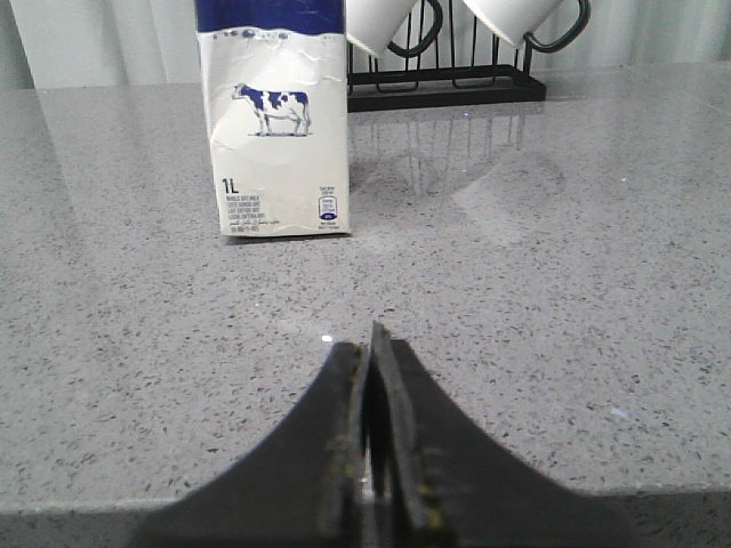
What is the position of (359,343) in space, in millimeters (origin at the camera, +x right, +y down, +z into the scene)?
(-3, 40, 235)

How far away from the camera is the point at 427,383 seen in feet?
0.327

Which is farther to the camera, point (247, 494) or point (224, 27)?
point (224, 27)

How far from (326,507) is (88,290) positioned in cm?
25.9

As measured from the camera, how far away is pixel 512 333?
0.238 m

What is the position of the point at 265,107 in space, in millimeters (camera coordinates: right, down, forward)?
(-51, -71, 285)

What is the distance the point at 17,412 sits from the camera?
0.207 metres

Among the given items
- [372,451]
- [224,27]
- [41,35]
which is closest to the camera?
[372,451]

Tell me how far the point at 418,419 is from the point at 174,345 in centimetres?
17.9

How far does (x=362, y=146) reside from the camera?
47.6 cm

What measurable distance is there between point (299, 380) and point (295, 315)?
4.5 centimetres

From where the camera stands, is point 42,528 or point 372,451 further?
point 42,528

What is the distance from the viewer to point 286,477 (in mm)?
67

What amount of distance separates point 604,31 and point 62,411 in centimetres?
76.2

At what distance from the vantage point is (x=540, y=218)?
0.339 metres

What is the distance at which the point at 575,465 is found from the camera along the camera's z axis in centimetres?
17.7

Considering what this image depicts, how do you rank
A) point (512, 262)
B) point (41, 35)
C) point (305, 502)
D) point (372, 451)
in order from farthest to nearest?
point (41, 35) → point (512, 262) → point (372, 451) → point (305, 502)

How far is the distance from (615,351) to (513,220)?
0.413 ft

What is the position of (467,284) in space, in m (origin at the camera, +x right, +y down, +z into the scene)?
(0.050, 0.018, 0.275)

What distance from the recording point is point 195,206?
374mm

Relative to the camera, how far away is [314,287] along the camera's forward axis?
0.278m

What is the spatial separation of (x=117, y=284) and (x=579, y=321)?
224mm

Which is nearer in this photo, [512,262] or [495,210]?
[512,262]
